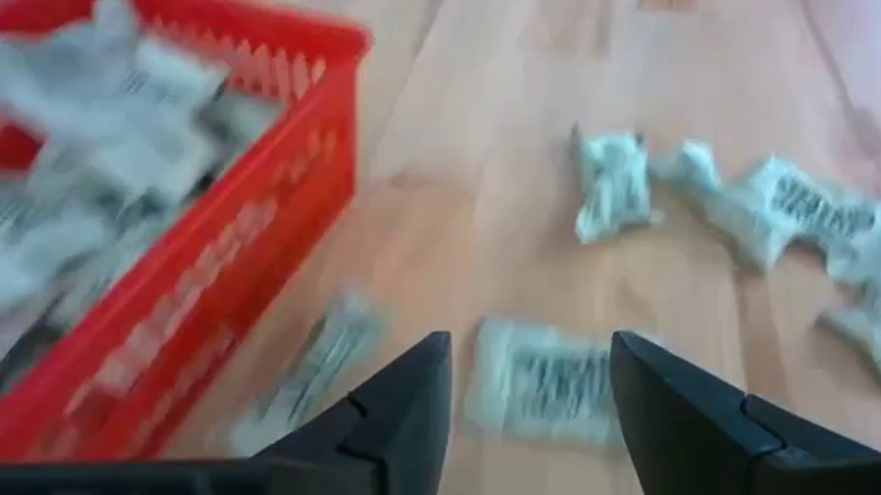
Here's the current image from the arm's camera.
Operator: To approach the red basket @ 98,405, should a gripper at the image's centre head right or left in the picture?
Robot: left
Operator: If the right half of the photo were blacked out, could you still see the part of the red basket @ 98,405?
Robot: yes
